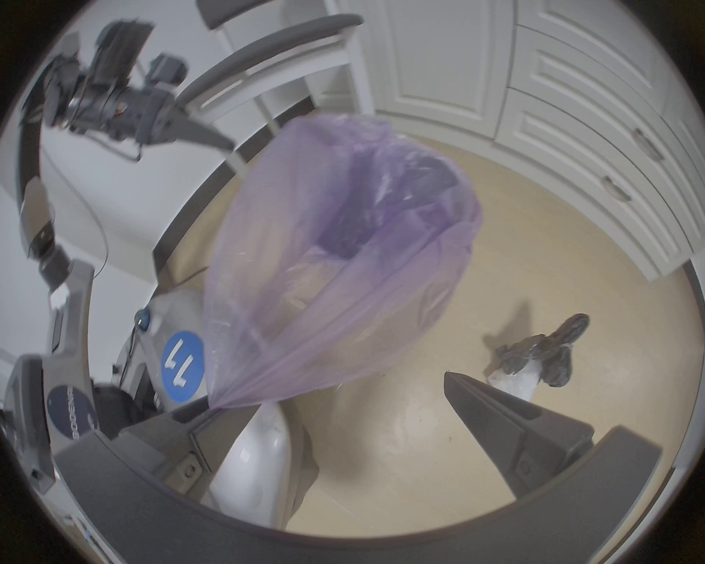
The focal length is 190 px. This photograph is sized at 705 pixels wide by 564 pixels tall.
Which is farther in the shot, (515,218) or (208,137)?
(515,218)

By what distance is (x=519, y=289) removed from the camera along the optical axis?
1.136 ft

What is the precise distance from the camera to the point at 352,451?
1.042ft

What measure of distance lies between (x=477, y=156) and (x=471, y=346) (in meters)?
0.613

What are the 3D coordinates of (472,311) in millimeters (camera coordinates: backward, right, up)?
(-361, 256, -62)

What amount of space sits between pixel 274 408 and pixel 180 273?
83.9 cm

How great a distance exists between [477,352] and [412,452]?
0.794 ft

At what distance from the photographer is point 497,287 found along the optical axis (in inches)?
14.28

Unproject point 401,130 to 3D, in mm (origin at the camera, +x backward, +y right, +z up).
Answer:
(-618, 194, 602)

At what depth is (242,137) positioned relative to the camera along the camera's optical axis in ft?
2.348

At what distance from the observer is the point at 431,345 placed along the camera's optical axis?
0.360m

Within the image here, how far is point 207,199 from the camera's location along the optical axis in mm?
754

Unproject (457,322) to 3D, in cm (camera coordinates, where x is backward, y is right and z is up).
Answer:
(-36.2, 22.0, -8.2)

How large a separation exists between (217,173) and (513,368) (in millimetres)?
1248

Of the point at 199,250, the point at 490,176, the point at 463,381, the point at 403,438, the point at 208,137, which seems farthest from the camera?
the point at 199,250

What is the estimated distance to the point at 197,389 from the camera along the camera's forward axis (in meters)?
0.163

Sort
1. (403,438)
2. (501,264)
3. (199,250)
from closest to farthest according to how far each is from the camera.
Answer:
(403,438), (501,264), (199,250)

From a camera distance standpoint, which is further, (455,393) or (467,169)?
(467,169)

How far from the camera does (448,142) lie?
53.7cm

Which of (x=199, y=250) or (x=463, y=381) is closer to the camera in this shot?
(x=463, y=381)

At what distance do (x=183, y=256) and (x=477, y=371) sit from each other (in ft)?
3.674

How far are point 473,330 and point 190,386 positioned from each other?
479 mm

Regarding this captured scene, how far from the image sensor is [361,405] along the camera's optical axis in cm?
34.9
